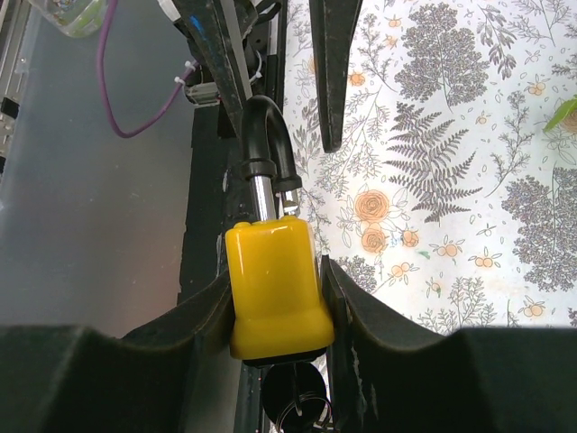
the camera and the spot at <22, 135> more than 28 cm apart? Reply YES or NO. YES.
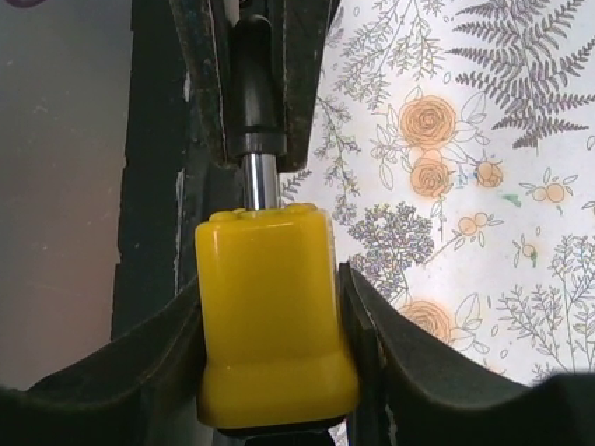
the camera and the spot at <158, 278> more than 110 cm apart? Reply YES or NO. NO.
